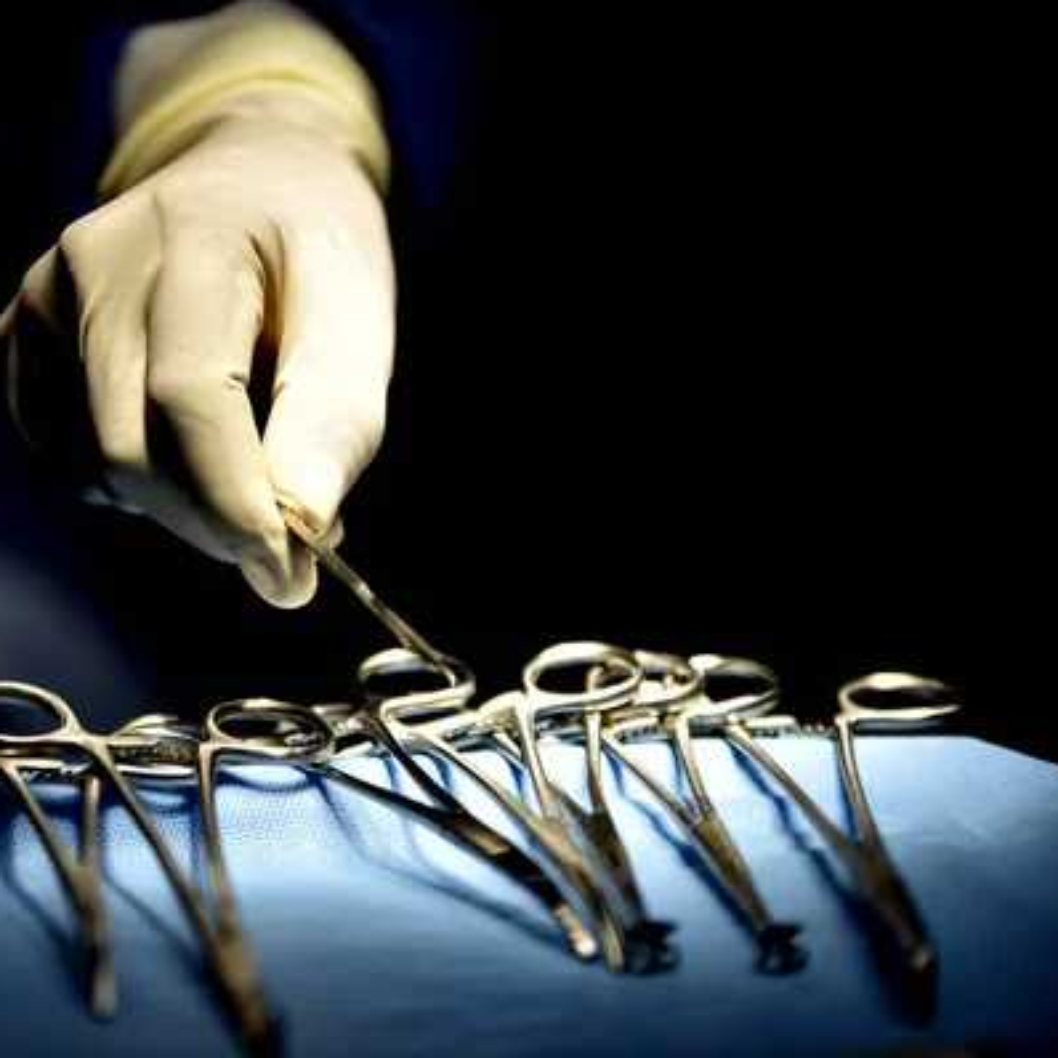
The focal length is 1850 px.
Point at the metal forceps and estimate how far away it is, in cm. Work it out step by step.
Position in the image: (867, 836)
Opposite edges: (841, 687), (918, 1022)
Apparent size = √((918 − 841)² + (1022 − 687)²) = 344 px
Real size ≈ 9.0 cm
Distance from the camera = focal length × real size ÷ apparent size = 1850 × 9.0 ÷ 344 = 48.4 cm
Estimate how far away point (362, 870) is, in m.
0.516
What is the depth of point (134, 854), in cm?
51.3
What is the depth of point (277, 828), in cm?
53.2
